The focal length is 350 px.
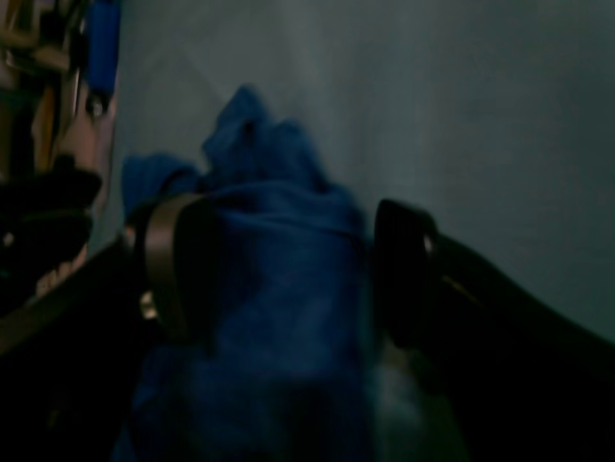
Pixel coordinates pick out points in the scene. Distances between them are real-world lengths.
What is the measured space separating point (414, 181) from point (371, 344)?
0.199 ft

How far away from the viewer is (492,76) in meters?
0.12

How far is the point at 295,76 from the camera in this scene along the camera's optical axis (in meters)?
0.19

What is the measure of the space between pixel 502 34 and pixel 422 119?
3.4cm

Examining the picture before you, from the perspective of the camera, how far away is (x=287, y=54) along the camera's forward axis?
192 mm

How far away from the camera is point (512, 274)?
10.7 cm

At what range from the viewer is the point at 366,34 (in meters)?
0.15

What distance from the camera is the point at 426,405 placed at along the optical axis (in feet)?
0.39

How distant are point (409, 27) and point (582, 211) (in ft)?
0.30

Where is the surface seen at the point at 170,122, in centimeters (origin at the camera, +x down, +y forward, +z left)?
(-9.7, 31.0, 12.3)

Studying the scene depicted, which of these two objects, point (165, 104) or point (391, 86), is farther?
point (165, 104)

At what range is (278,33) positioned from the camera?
19.9cm

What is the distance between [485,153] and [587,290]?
48 mm

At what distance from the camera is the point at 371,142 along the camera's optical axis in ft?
0.48

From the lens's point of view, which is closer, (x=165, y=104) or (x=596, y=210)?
(x=596, y=210)

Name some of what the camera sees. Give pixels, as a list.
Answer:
- t-shirt (279,321)

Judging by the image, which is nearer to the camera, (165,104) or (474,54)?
(474,54)

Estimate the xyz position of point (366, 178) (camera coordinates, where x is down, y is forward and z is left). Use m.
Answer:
(-0.022, 0.148, -0.024)
